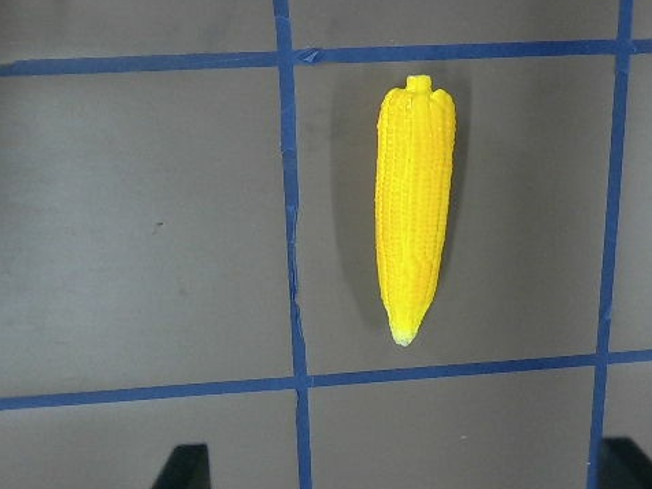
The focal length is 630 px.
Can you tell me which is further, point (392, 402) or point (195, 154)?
point (392, 402)

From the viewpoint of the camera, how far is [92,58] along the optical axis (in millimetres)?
417

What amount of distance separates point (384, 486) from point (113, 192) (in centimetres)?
31.3

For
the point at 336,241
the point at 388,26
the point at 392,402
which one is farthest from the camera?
the point at 392,402

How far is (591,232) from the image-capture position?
18.42 inches

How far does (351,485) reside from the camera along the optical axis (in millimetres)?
518

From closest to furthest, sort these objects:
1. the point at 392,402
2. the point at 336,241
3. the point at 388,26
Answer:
1. the point at 388,26
2. the point at 336,241
3. the point at 392,402

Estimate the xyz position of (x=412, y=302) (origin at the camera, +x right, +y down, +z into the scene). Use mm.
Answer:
(60, 40, 436)

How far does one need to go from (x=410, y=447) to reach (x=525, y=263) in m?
0.174

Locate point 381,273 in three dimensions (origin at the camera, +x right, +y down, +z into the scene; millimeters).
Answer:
(39, 20, 443)

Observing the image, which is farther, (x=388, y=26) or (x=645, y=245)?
(x=645, y=245)

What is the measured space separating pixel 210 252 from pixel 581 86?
0.290m

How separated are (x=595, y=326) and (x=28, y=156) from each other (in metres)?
0.433

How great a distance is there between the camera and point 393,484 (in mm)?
520

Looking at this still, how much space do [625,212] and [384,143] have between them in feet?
0.652

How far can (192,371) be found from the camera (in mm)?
484

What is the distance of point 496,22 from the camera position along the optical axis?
0.422 m

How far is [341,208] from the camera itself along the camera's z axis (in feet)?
1.492

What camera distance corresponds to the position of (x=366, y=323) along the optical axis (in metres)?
0.480

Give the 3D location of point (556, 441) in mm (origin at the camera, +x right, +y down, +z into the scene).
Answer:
(190, 162, 517)

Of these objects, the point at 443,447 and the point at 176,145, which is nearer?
the point at 176,145

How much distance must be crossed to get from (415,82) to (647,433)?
1.167ft

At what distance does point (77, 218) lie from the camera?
0.447 m
